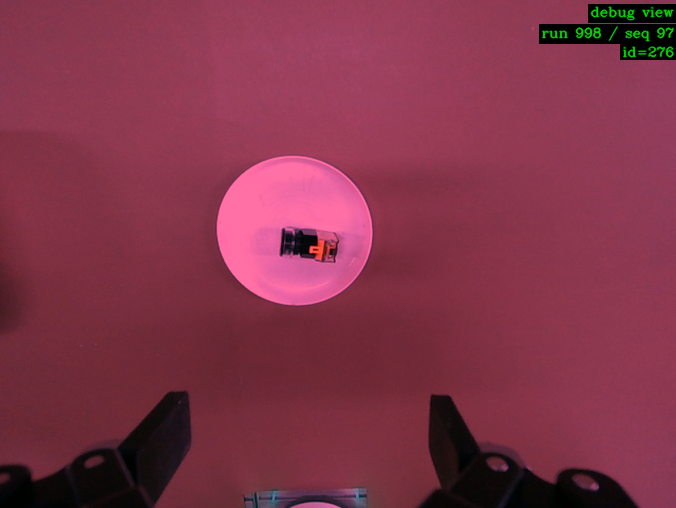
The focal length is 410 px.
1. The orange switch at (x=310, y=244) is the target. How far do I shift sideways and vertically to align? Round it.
Left: 2 centimeters / up: 4 centimeters
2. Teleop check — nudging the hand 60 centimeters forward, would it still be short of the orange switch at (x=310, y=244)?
No
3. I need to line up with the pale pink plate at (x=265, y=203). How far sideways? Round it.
Left: 8 centimeters
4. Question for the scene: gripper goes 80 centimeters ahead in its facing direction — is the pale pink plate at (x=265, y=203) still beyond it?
No
